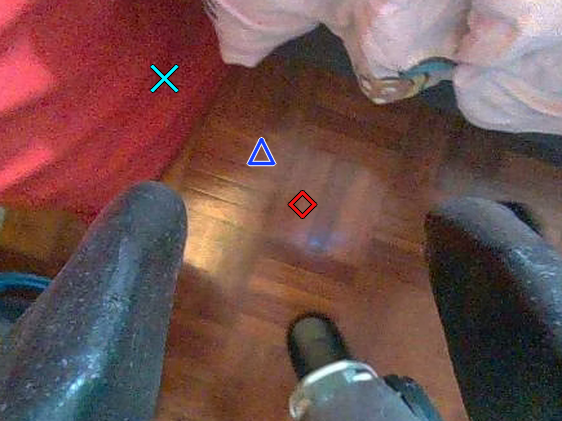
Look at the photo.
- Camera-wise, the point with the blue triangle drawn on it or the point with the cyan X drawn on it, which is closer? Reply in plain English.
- Between the point with the blue triangle drawn on it and the point with the cyan X drawn on it, the one that comes first in depth is the point with the cyan X drawn on it.
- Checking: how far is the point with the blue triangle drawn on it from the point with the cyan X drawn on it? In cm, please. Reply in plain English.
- The straight-line distance between the point with the blue triangle drawn on it and the point with the cyan X drawn on it is 19.8 cm.
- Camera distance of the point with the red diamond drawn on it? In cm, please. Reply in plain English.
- The camera is separated from the point with the red diamond drawn on it by 65.7 cm.
